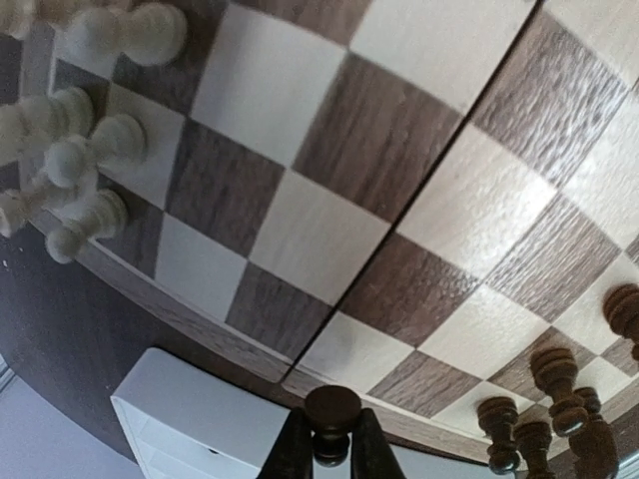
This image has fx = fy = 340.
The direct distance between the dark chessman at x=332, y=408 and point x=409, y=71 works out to 3.3 in.
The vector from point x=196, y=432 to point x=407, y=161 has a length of 6.3 in.
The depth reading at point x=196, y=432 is 5.7 in.
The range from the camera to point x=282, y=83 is 2.6 in.
